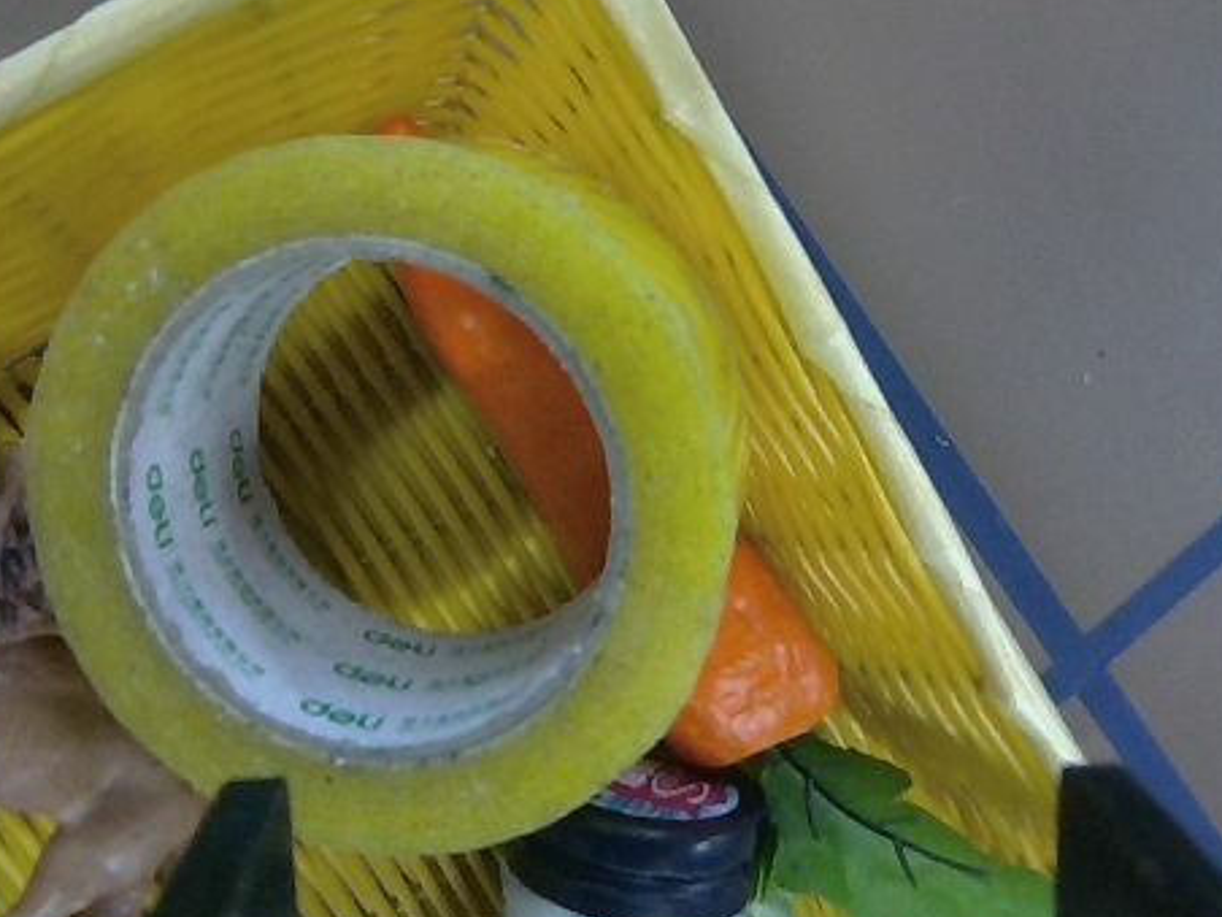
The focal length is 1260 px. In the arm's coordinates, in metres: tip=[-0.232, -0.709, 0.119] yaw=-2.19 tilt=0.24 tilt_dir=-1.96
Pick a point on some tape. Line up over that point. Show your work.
Tape: pixel (414, 739)
Where the gripper would land: (618, 738)
Offset right in the image ≈ -0.028 m
Offset up in the image ≈ -0.003 m
Image right, in the arm's axes = (cos(yaw), sin(yaw)) = (cos(-2.19), sin(-2.19)) = (-0.580, -0.814)
Image up, in the arm's axes = (-sin(yaw), cos(yaw)) = (0.814, -0.580)
Move = offset right · image right + offset up · image up = -0.028 · (-0.580, -0.814) + (-0.003) · (0.814, -0.580) = (0.014, 0.025) m
Target = tip + move = (-0.232, -0.709) + (0.014, 0.025) = (-0.218, -0.684) m
Distance to move = √(0.014² + 0.025²) = 0.029 m
Lined up to begin with (within 0.02 m)? 0.029 ≥ 0.02, so no
